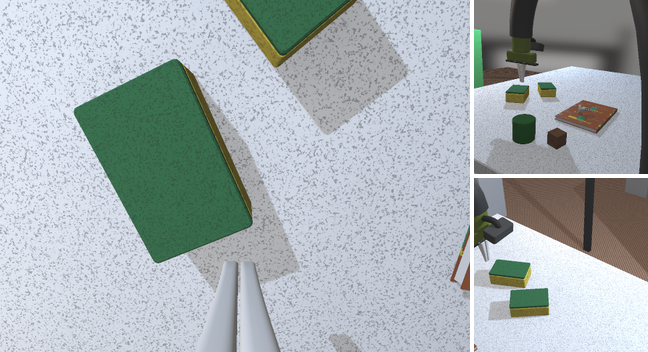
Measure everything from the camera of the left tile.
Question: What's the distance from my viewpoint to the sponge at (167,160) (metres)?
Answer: 0.137 m

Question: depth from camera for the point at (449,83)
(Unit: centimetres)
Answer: 15.9 cm

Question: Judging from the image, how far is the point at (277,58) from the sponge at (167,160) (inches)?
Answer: 3.2 in

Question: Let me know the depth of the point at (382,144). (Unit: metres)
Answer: 0.168 m

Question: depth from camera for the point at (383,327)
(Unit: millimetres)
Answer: 195 mm

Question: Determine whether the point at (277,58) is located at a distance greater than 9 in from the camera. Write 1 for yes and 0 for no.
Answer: 0

